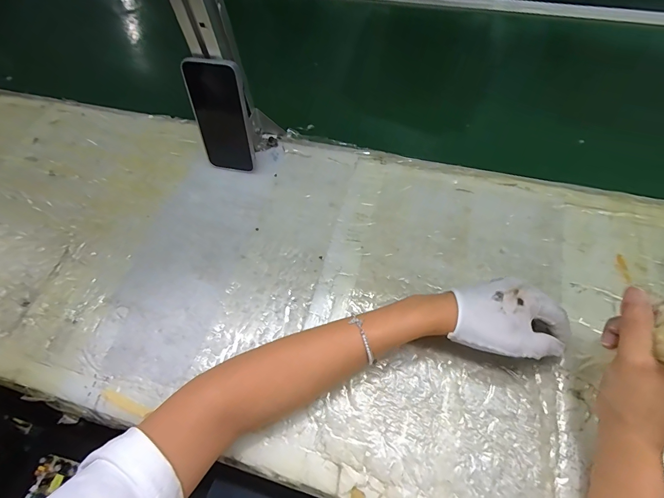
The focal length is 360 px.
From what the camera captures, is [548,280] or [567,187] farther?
[567,187]

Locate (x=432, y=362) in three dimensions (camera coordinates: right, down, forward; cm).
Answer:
(10.8, 12.2, 38.3)

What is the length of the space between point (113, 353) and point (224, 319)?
0.13m

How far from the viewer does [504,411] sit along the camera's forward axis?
1.165 feet

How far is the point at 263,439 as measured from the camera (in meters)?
0.35

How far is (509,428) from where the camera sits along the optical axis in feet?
1.14

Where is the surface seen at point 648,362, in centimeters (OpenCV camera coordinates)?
(24.0, 8.6, 27.0)

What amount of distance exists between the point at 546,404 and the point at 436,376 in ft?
0.36

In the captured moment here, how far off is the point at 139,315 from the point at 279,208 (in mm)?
218

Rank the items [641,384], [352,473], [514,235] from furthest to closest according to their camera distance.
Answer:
[514,235] > [352,473] > [641,384]

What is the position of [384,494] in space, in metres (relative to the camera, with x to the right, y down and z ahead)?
(0.049, 0.226, 0.328)

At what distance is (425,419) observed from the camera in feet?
1.17

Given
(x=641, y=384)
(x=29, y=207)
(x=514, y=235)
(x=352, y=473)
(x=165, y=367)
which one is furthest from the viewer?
(x=29, y=207)

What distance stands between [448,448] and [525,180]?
35.4 cm

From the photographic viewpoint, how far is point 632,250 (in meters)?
0.42

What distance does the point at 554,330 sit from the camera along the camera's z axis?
1.141 feet

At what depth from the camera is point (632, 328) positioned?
11.02 inches

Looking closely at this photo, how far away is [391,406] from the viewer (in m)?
0.36

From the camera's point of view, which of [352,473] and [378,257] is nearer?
[352,473]

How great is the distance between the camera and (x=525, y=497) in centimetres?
32.1

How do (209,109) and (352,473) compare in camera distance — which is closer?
(352,473)

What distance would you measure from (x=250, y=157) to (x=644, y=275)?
19.93 inches

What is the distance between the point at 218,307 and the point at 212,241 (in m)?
0.10
